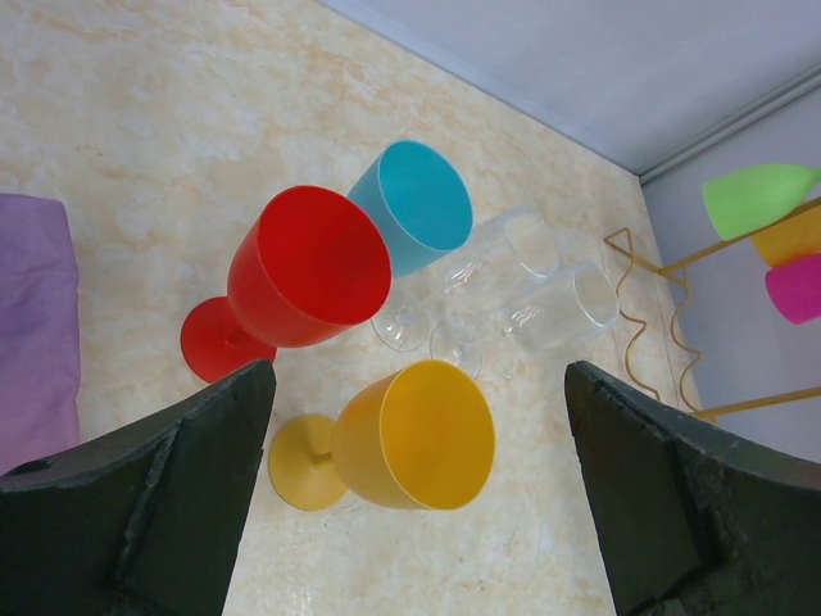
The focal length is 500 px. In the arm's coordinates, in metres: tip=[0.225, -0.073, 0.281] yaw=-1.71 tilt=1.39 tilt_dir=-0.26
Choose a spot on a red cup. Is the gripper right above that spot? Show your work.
Red cup: at (309, 275)
Where the gripper would land: (204, 483)
Offset right in the picture ≈ 0.018 m
Offset up in the picture ≈ 0.120 m
Picture right, in the arm's axes = (cos(yaw), sin(yaw)) = (cos(-1.71), sin(-1.71)) = (-0.139, -0.990)
Picture up, in the arm's axes = (-sin(yaw), cos(yaw)) = (0.990, -0.139)
Move = offset right * picture right + offset up * picture up = 0.018 * (-0.139, -0.990) + 0.120 * (0.990, -0.139) = (0.116, -0.035) m
Target = tip + move = (0.225, -0.073) + (0.116, -0.035) = (0.341, -0.108) m
Length of the move = sqrt(0.116^2 + (-0.035)^2) = 0.121 m
Lined up (within 0.02 m)? 0.121 >= 0.02, so no
